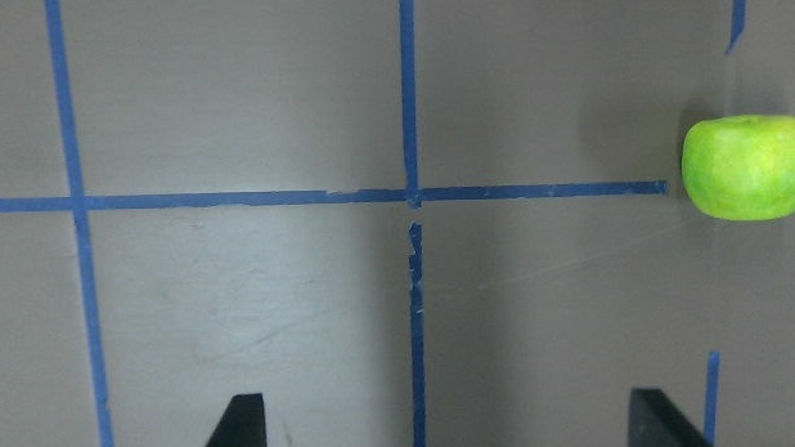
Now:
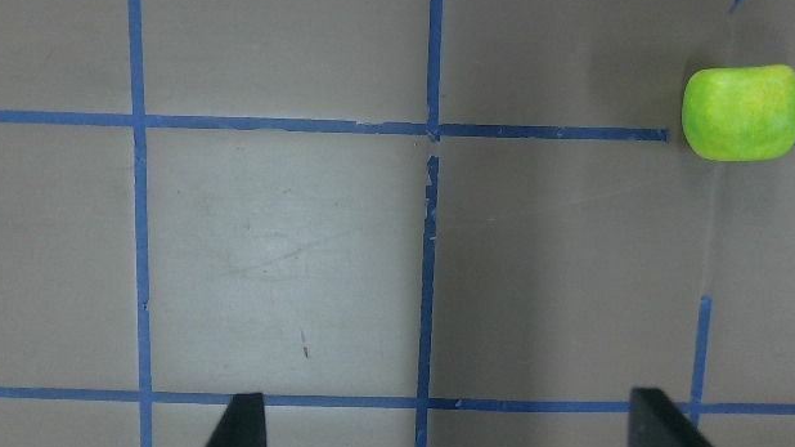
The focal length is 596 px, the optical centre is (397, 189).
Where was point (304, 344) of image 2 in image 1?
[286, 432]
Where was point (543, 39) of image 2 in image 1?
[529, 90]
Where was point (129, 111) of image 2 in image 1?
[66, 193]
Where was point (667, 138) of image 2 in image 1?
[665, 190]
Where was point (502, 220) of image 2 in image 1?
[493, 287]
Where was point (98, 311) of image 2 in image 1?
[51, 414]
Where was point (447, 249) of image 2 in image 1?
[434, 321]
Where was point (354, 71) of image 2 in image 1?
[322, 136]
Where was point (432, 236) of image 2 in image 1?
[419, 309]
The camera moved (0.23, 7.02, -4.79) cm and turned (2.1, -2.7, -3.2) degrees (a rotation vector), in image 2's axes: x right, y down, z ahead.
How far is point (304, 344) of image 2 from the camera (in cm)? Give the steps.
Same point in image 1: (286, 432)
Lens distortion: small
With the camera's turn undone = (286, 432) rotated by (-2.1, 2.7, 3.2) degrees = (299, 450)
Parallax in y = 450 - 344 = 106 px
Pixels from centre = 450 - 189 = 261 px
Depth = (focal length * move down - pixels from centre * move ahead) / parallax = (596 * 7.02 - 261 * (-4.79)) / 106 = (4183.92 - (-1250.19)) / 106 = 5434.11 / 106 = 51.3 cm
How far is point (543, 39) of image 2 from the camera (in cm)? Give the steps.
Same point in image 1: (529, 90)
Lens distortion: small
With the camera's turn undone = (529, 90) rotated by (-2.1, 2.7, 3.2) degrees = (563, 120)
Parallax in y = 120 - 39 = 81 px
Pixels from centre = 120 - 189 = -69 px
Depth = (focal length * move down - pixels from centre * move ahead) / parallax = (596 * 7.02 - (-69) * (-4.79)) / 81 = (4183.92 - 330.51) / 81 = 3853.41 / 81 = 47.6 cm
